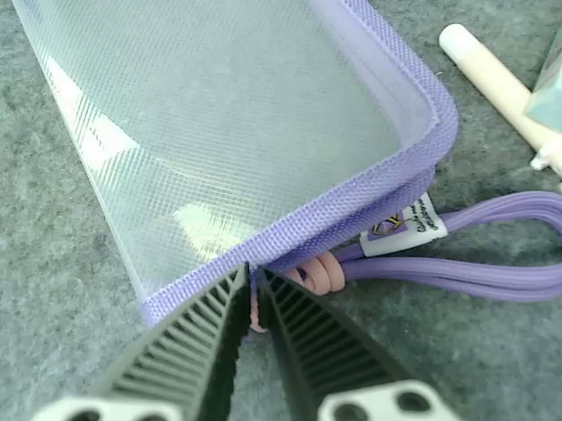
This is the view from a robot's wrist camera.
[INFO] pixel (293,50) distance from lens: 182 millimetres
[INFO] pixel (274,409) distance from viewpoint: 142 millimetres
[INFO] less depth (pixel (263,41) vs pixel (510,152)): pixel (510,152)
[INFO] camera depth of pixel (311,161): 166 millimetres
